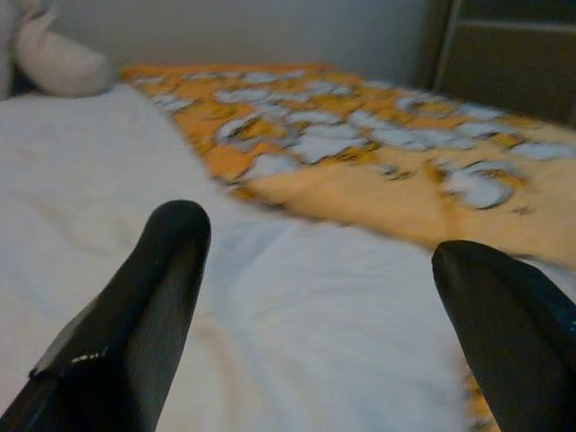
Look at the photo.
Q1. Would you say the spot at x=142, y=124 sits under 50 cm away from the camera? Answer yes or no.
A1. No.

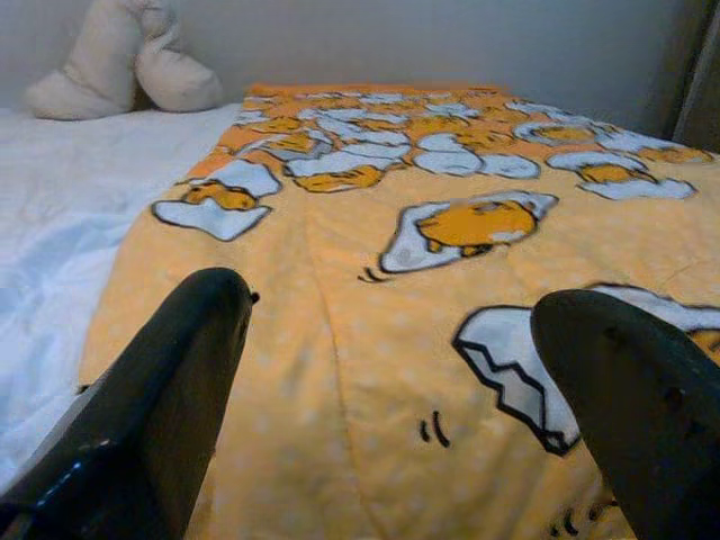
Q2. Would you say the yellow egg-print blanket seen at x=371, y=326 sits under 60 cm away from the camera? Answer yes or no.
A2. Yes.

